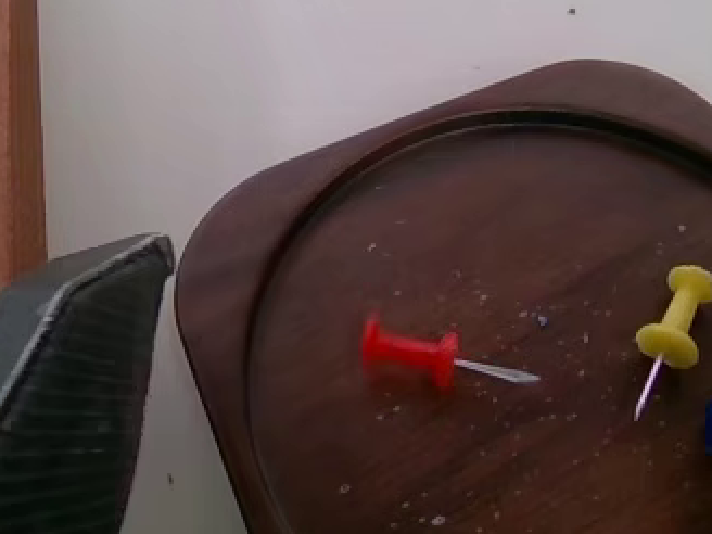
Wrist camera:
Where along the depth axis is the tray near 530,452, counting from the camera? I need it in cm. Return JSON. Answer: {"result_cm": 12.1}
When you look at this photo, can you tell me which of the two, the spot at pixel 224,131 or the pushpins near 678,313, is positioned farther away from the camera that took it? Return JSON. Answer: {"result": "spot at pixel 224,131"}
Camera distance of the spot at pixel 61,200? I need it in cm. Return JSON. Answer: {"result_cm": 14.9}
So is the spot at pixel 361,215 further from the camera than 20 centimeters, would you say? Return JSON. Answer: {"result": false}
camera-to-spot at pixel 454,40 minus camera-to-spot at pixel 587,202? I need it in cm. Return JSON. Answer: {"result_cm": 2.8}
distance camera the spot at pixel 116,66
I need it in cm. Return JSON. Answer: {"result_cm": 16.4}
